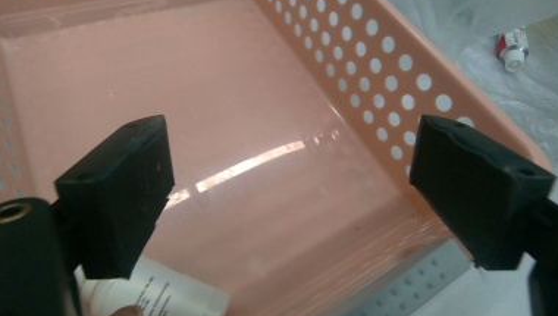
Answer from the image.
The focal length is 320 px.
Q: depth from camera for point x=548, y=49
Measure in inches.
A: 12.8 inches
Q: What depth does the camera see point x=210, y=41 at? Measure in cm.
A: 25.0 centimeters
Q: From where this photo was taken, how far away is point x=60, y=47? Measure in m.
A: 0.223 meters
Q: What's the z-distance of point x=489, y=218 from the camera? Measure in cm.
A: 7.4 centimeters
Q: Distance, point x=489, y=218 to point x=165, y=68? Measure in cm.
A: 21.8 centimeters
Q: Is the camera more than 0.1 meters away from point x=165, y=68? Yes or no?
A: Yes
